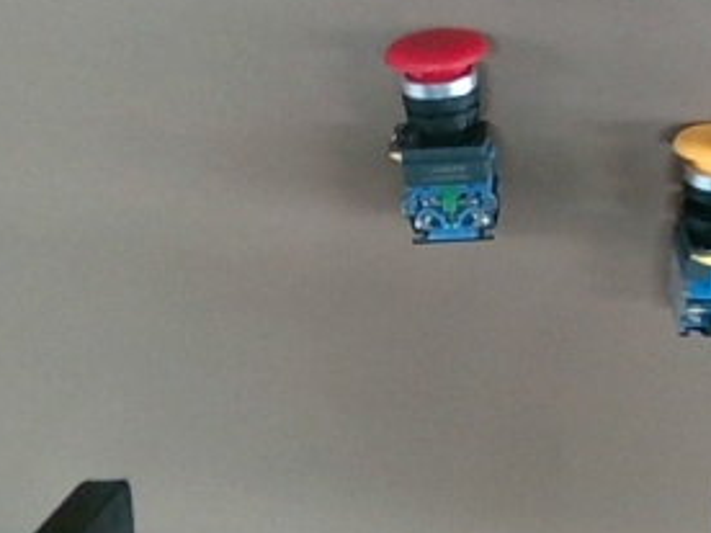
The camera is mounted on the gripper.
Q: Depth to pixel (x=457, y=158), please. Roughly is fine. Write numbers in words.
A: Three hundred seventy-two millimetres
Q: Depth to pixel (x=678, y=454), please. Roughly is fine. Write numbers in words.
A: Four hundred forty-seven millimetres
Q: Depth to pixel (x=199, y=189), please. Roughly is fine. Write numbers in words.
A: Four hundred twenty-five millimetres
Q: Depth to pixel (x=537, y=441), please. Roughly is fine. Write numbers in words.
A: Four hundred fifty-five millimetres
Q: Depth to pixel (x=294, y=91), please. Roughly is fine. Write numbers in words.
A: Four hundred millimetres
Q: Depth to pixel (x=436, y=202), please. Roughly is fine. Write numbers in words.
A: Three hundred eighty-two millimetres
